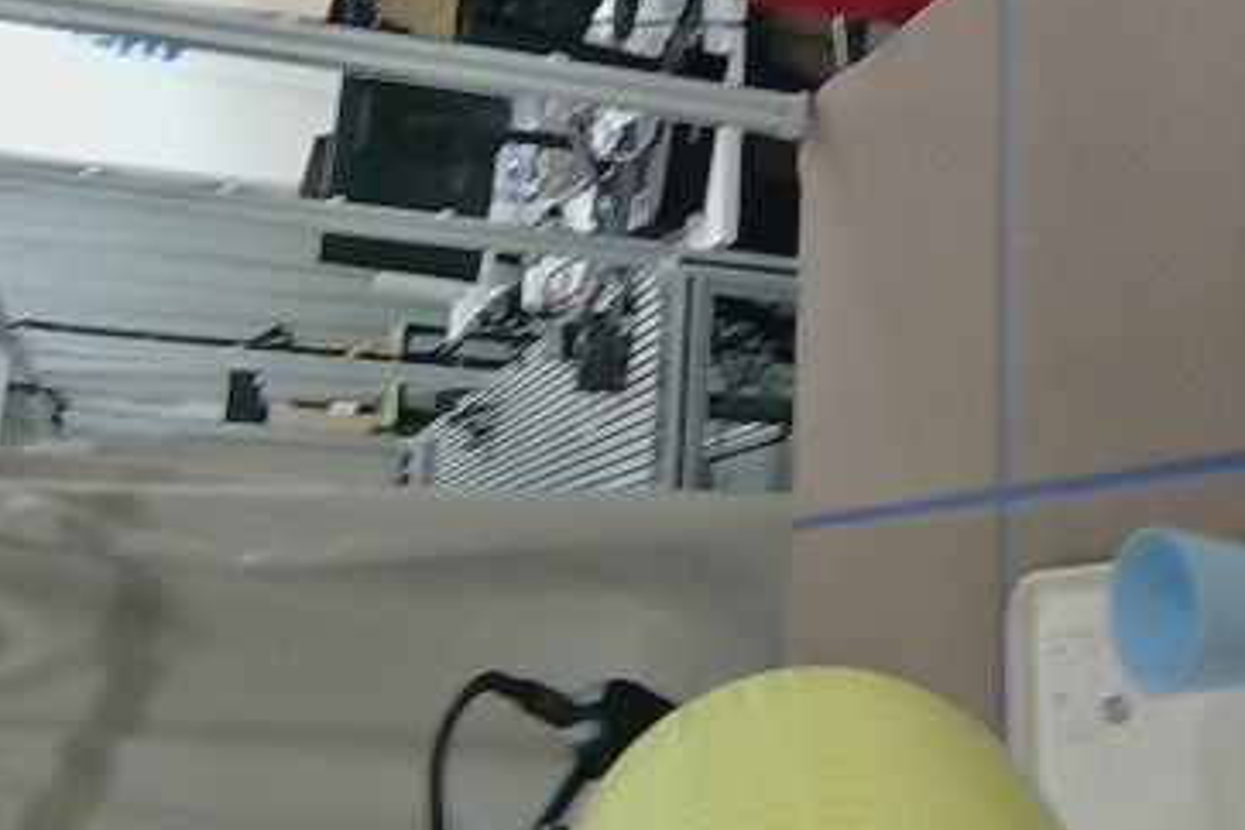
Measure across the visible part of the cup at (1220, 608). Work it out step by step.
Physical span ≈ 6.6 cm
Edges: (1220, 540), (1220, 687)
Span in pixels = 687 − 540 = 147 px
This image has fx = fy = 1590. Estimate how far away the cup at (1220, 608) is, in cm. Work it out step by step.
Depth = focal length × physical span ÷ span in pixels = 1590 × 6.6 ÷ 147 = 71.4 cm
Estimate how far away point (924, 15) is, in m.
1.302
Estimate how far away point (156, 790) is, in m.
1.760
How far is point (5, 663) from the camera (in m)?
1.752
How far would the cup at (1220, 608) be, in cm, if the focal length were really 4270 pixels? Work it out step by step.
Depth = focal length × physical span ÷ span in pixels = 4270 × 6.6 ÷ 147 = 191.7 cm
